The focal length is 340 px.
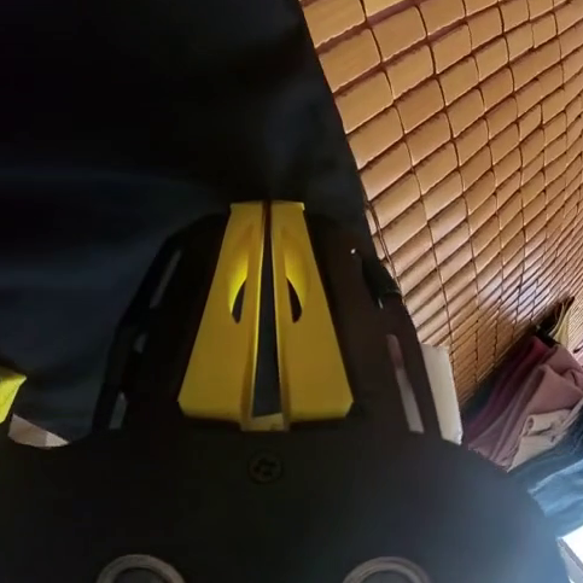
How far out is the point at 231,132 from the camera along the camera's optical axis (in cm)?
12.6

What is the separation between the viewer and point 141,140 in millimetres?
115

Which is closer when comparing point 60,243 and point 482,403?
point 60,243

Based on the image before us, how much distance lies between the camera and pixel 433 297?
27.5cm

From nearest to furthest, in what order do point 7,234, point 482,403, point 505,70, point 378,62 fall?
point 7,234 → point 378,62 → point 505,70 → point 482,403

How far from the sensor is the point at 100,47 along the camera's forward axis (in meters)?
0.087

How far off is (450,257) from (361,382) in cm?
22.4

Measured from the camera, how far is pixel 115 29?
3.33 inches

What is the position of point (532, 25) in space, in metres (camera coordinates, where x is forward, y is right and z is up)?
(0.165, 0.193, 0.183)

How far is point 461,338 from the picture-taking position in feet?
1.123

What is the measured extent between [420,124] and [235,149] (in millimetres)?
119

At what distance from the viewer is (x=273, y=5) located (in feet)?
0.332

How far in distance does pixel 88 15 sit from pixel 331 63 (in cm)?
10.9

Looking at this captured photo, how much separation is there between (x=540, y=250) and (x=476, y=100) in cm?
22.7

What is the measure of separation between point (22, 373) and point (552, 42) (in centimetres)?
44.4

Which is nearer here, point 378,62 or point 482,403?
point 378,62

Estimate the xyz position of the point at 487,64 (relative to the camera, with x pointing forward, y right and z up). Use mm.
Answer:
(171, 137, 142)

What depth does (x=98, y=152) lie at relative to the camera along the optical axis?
110mm

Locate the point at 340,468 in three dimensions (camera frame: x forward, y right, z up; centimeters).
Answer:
(5.3, 0.8, -2.9)

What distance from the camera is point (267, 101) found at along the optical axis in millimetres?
124

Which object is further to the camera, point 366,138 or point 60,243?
point 366,138

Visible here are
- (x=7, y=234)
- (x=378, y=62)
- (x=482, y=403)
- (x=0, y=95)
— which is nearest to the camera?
(x=0, y=95)

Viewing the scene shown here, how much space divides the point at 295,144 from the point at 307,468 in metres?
0.130
